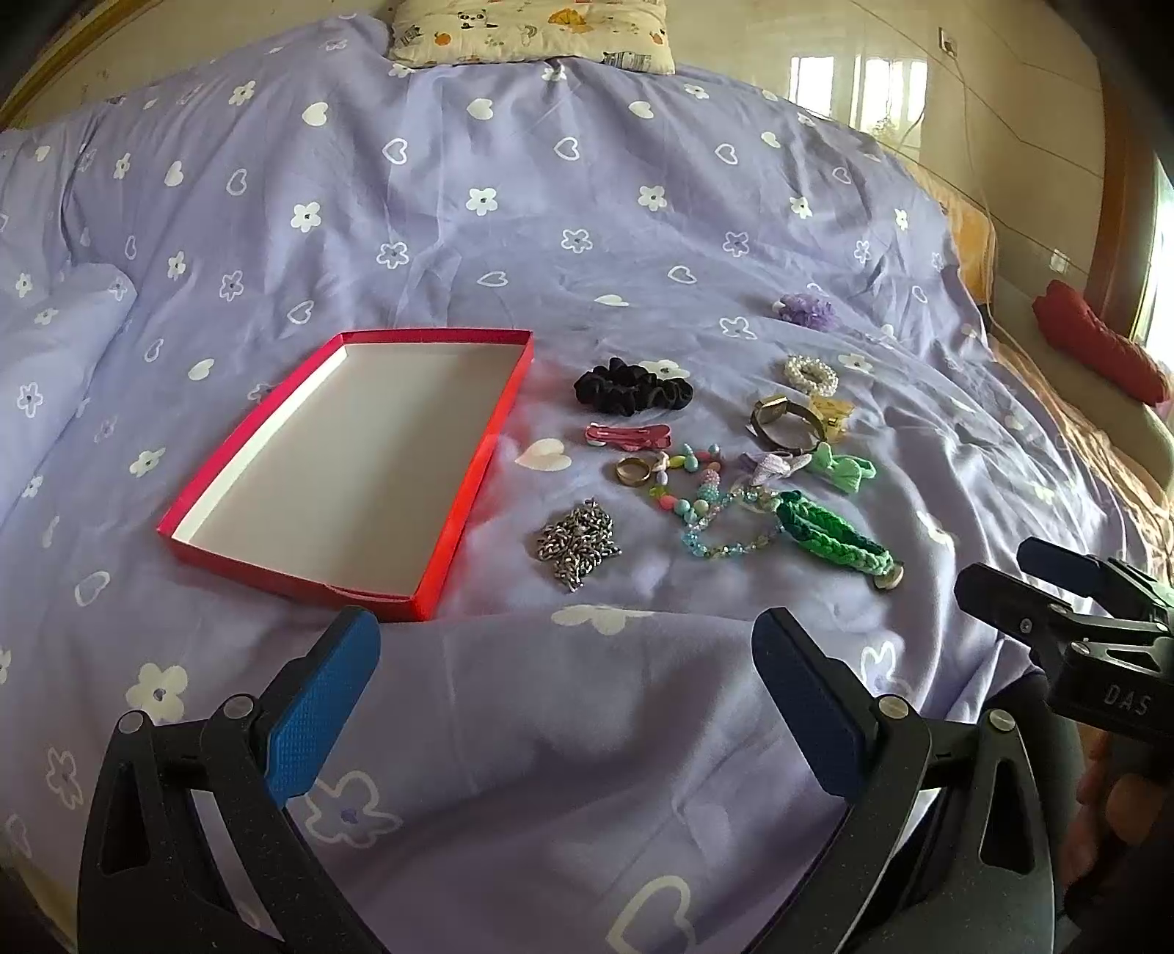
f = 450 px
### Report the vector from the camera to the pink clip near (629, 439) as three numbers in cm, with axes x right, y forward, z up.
[4.3, 30.5, 3.0]

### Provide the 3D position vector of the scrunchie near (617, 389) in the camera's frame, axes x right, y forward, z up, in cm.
[3.8, 33.2, 7.0]

